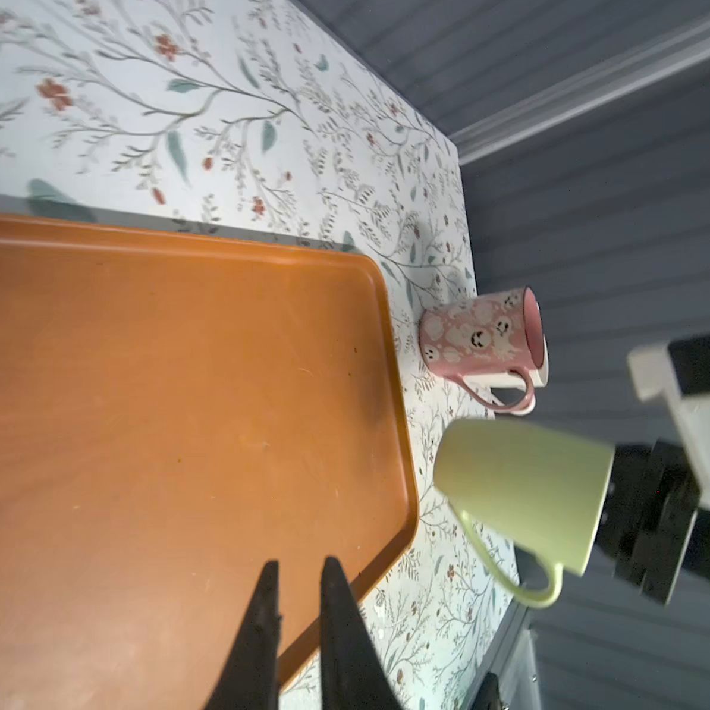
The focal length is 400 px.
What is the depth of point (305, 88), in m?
0.37
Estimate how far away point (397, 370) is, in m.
0.41
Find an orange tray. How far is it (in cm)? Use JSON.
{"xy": [116, 408], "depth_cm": 20.2}
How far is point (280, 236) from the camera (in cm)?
31.7
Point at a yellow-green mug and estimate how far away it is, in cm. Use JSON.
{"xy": [520, 476], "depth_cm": 26.6}
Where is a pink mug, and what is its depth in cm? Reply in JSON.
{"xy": [480, 336], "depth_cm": 43.4}
